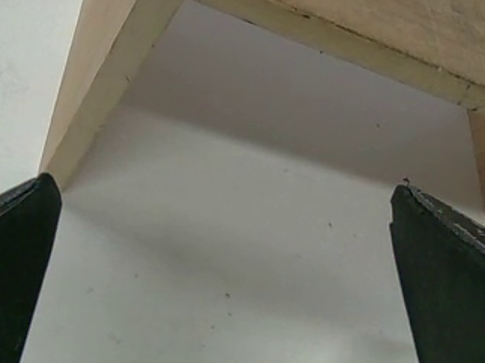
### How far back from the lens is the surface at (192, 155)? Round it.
About 41 cm.

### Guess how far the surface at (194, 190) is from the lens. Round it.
About 40 cm.

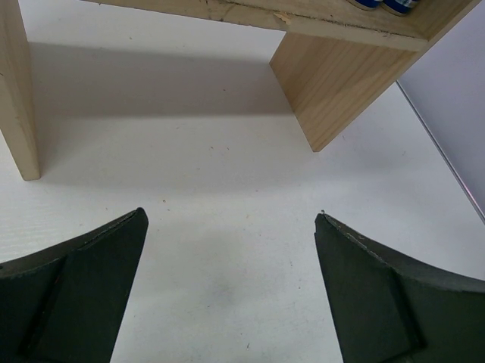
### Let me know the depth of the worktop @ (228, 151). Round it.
About 41 cm.

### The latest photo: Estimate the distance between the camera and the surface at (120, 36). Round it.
About 43 cm.

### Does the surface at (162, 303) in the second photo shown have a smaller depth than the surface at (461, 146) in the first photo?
Yes.

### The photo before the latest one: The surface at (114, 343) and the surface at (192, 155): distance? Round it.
About 13 cm.

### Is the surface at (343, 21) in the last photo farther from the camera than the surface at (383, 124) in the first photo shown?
No.

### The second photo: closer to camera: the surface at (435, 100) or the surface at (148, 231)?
The surface at (148, 231).

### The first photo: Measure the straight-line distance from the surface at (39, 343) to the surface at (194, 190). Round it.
About 14 cm.

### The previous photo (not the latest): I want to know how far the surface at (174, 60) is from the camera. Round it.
About 43 cm.

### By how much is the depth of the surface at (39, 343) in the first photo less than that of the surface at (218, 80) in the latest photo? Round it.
15 cm.

